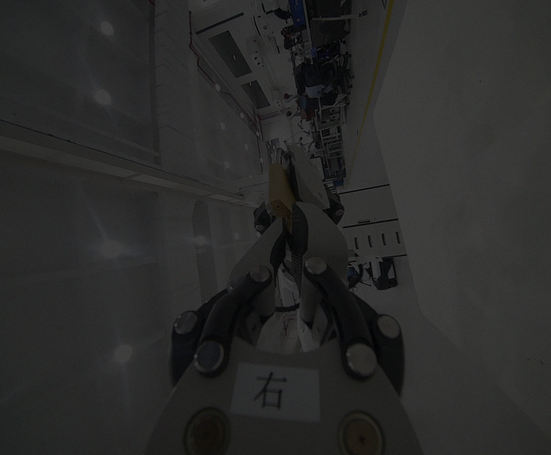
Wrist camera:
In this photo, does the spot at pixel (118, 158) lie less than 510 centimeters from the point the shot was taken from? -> yes
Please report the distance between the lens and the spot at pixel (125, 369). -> 230 centimeters
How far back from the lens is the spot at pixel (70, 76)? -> 231 centimeters
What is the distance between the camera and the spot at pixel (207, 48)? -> 465 centimeters
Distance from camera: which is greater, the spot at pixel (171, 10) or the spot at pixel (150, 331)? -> the spot at pixel (171, 10)
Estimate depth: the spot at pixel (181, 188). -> 328 centimeters
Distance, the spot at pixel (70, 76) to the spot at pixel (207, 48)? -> 337 centimeters
